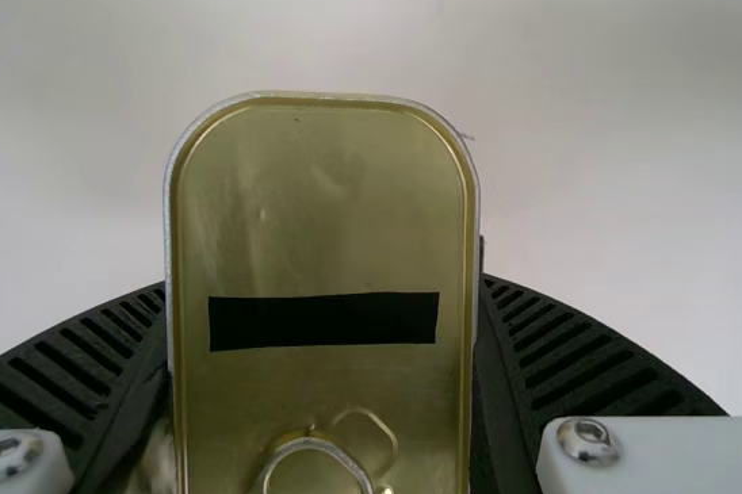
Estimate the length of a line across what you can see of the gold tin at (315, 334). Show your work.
Real span ≈ 5.7 cm
Endpoints: (168, 334), (475, 334)
Apparent span = 475 - 168 = 307 px
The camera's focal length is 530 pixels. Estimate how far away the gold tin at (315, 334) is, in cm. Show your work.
Depth = focal length · real span / apparent span = 530 · 5.7 / 307 = 9.8 cm
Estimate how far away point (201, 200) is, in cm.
9.6
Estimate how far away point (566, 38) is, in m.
0.315
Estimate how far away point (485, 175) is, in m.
0.302
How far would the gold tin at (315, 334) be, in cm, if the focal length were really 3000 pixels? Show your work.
Depth = focal length · real span / apparent span = 3000 · 5.7 / 307 = 55.7 cm
